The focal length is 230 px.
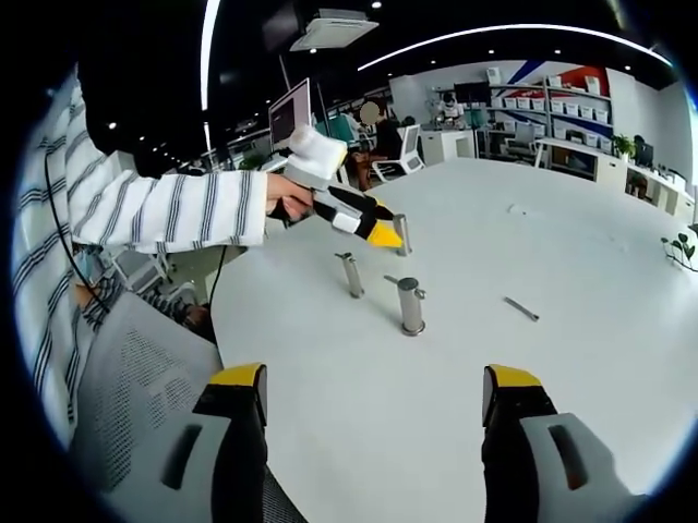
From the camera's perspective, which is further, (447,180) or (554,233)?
(447,180)

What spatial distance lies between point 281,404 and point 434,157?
12.106ft

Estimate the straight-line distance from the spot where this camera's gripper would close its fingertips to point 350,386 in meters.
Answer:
0.092

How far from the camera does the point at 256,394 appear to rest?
7.7 centimetres

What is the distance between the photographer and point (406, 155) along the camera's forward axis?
2.124m

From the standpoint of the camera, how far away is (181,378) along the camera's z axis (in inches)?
7.20

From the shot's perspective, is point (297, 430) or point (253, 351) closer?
point (297, 430)

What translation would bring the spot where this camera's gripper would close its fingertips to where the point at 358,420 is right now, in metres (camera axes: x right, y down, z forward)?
(-0.009, 0.070, 0.043)

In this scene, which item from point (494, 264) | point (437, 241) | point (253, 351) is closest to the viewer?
point (253, 351)

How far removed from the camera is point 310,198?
284 mm

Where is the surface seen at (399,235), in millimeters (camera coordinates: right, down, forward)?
(55, -48, 348)

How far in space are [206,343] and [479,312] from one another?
0.369 m

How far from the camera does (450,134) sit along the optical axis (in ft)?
9.774

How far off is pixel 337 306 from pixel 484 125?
4546mm

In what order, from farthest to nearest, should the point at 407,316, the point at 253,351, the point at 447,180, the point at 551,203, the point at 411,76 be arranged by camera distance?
the point at 411,76
the point at 447,180
the point at 551,203
the point at 253,351
the point at 407,316

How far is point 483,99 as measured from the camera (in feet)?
8.597

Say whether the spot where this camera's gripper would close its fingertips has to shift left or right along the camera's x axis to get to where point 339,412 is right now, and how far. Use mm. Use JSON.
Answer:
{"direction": "left", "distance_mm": 25}

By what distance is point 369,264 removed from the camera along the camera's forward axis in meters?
0.367

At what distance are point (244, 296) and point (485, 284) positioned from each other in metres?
0.380

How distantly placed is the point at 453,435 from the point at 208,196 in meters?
0.366

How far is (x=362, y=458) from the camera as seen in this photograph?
0.451ft

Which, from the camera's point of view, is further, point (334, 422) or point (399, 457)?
point (334, 422)

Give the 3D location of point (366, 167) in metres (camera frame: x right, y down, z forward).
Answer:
(0.035, -1.031, 2.234)

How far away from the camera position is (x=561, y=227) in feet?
1.087

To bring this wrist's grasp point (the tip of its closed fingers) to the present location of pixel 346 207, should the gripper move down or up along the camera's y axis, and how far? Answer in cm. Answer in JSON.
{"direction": "up", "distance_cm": 13.6}

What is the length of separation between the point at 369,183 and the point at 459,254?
2.152 metres

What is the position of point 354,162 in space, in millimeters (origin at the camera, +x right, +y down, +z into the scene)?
(-90, -1092, 2250)
